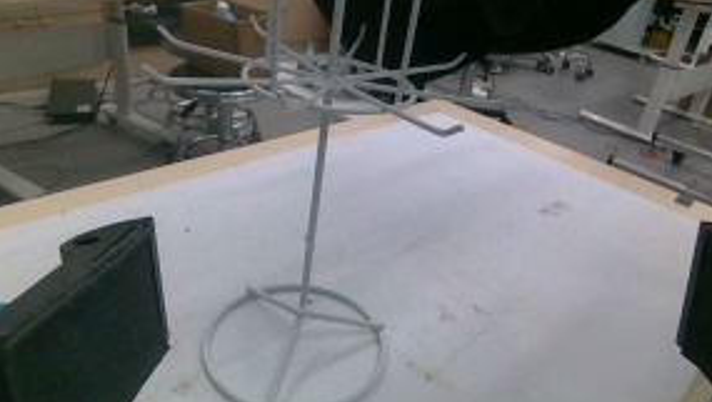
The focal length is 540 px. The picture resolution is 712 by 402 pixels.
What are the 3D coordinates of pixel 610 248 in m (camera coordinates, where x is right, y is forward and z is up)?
(0.286, 0.599, -0.053)

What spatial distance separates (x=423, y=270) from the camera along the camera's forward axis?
518 mm

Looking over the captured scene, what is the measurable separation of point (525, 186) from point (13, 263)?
577 mm

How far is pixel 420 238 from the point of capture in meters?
0.569

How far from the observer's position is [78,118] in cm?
221.6

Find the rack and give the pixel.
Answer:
[313,223]

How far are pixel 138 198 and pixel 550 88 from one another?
11.151 ft

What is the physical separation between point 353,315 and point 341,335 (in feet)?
0.089

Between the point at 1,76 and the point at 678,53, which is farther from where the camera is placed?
the point at 678,53

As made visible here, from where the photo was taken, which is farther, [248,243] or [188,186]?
[188,186]

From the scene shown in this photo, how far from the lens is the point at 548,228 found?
0.620 metres

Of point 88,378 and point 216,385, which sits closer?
point 88,378

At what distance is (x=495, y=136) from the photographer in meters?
0.870

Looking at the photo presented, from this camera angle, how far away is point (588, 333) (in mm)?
464

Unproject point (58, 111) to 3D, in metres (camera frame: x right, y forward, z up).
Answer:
(-1.188, 2.192, 0.359)

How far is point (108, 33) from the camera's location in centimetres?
205.3

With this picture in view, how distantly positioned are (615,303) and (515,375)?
161 millimetres

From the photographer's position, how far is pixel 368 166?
2.330 ft
